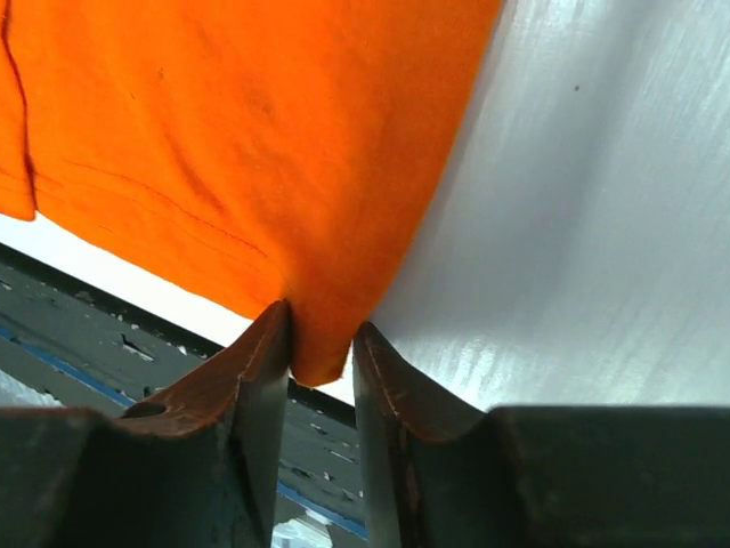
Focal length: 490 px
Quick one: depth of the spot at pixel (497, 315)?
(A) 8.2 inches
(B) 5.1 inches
(B) 5.1 inches
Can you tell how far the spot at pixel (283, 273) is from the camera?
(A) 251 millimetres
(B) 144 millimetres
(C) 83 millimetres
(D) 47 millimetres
(B) 144 millimetres
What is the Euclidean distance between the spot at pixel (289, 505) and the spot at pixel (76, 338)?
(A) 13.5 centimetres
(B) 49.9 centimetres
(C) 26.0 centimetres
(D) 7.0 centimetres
(A) 13.5 centimetres
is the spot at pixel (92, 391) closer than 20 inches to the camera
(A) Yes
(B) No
(A) Yes
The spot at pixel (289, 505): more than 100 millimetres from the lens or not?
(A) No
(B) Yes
(B) Yes
